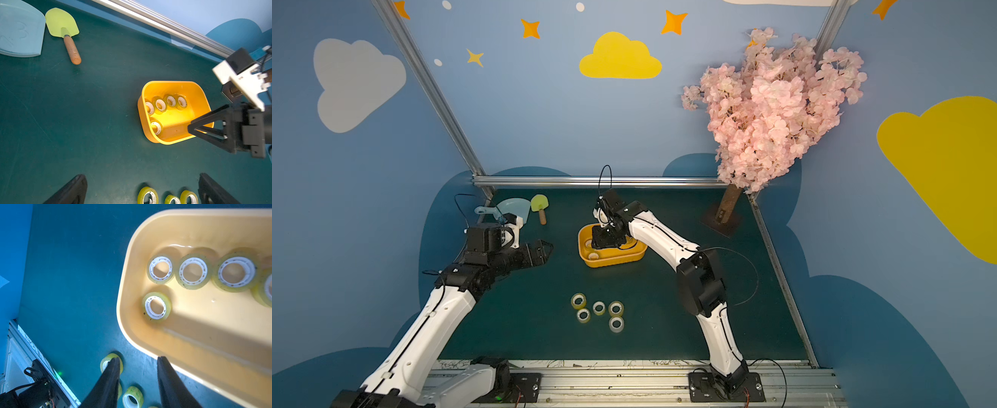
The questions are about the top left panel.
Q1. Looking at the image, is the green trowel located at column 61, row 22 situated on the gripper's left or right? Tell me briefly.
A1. The green trowel located at column 61, row 22? left.

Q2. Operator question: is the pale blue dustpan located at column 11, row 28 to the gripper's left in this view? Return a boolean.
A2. true

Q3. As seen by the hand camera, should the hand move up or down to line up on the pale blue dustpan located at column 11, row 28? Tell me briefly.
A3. Looks like up.

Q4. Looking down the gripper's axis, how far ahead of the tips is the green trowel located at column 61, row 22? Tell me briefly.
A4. Still 0.316 m.

